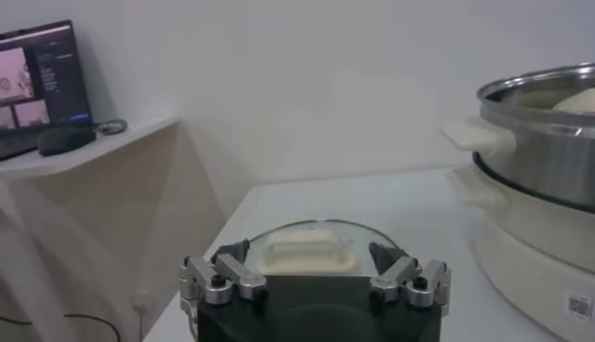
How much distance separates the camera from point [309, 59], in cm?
68.4 cm
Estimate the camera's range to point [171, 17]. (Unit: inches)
28.1 in
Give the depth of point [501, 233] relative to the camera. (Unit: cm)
31.0 cm
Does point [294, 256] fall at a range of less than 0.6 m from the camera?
Yep
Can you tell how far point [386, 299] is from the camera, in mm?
144 mm
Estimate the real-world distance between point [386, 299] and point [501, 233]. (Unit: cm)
23.5 cm
